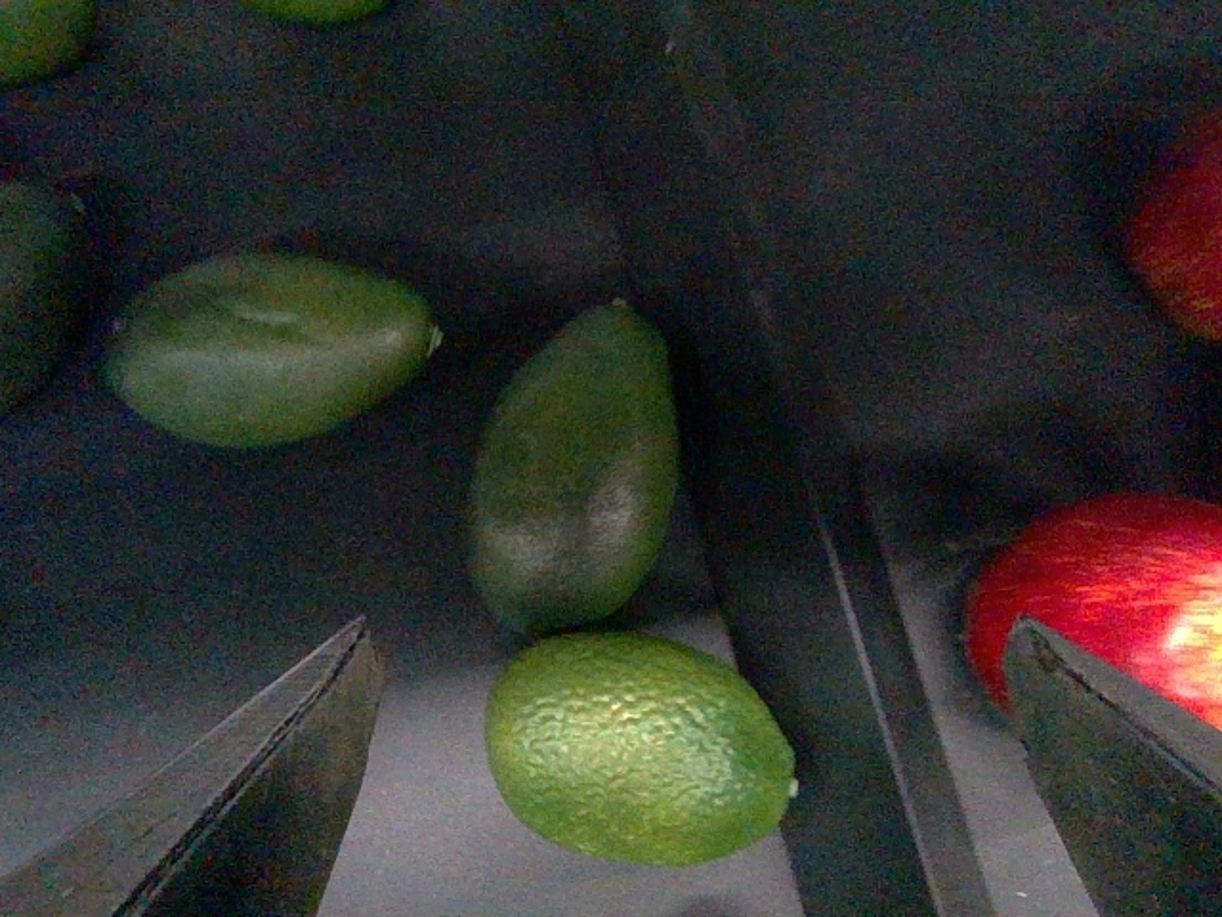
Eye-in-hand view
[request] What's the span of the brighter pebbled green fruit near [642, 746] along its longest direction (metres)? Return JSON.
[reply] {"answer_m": 0.076}
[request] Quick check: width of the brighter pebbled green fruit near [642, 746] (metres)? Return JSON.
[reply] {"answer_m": 0.054}
